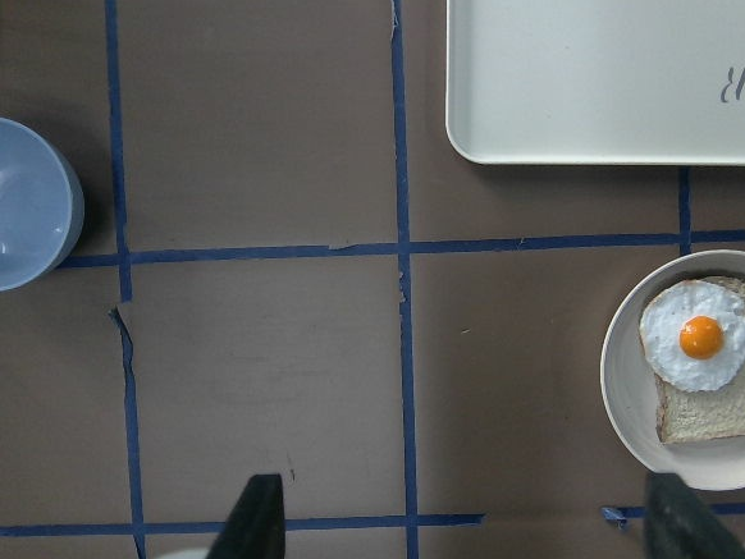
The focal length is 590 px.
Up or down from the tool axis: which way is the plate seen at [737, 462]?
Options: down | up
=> down
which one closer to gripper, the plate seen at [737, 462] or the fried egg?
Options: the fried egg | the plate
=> the fried egg
